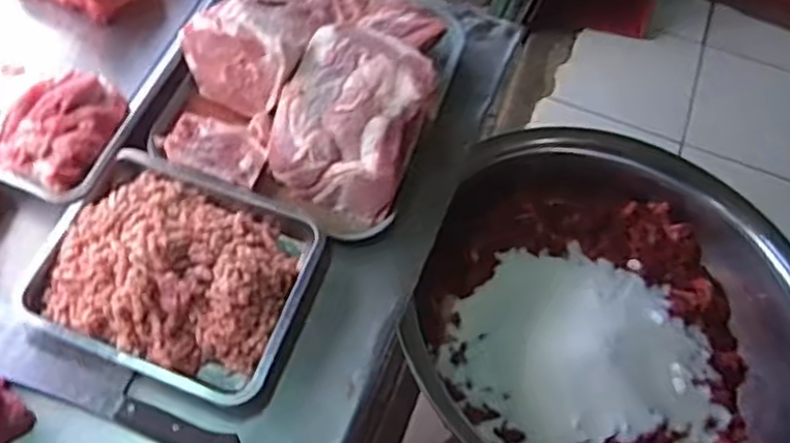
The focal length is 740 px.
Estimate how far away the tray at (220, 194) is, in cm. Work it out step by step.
Edge pixels: (56, 222), (299, 325)
True size ≈ 30.9 cm
Size in the image = sqrt((299 - 56)^2 + (325 - 222)^2) = 264 px
Depth = focal length * true size / size in the image = 740 * 30.9 / 264 = 86.6 cm
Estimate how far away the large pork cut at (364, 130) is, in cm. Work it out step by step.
Edge pixels: (392, 37), (317, 223)
True size ≈ 25.2 cm
Size in the image = sqrt((392 - 317)^2 + (223 - 37)^2) = 201 px
Depth = focal length * true size / size in the image = 740 * 25.2 / 201 = 92.8 cm
